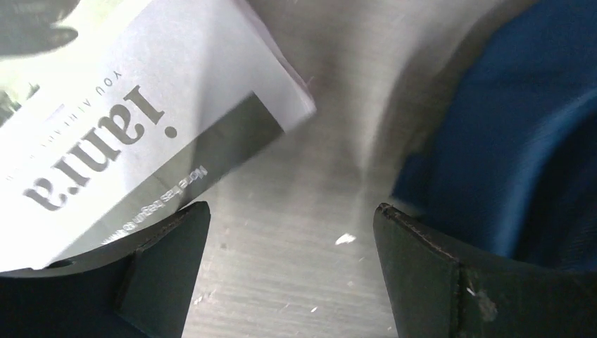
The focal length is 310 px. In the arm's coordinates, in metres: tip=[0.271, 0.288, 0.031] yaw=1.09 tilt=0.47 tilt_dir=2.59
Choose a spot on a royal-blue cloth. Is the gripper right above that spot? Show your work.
Royal-blue cloth: at (500, 184)
Spot straight below the gripper: (288, 191)
Error right in the picture ~ 0.067 m
Error up in the picture ~ 0.034 m
Picture right, in the arm's axes = (cos(yaw), sin(yaw)) = (cos(1.09), sin(1.09)) = (0.462, 0.887)
Picture up, in the arm's axes = (-sin(yaw), cos(yaw)) = (-0.887, 0.462)
Move = error right * picture right + error up * picture up = 0.067 * (0.462, 0.887) + 0.034 * (-0.887, 0.462) = (0.001, 0.075) m
New position = tip + move = (0.271, 0.288) + (0.001, 0.075) = (0.272, 0.363) m
Distance to move = sqrt(0.001**2 + 0.075**2) = 0.075 m
Lined up (within 0.02 m)? 0.075 >= 0.02, so no
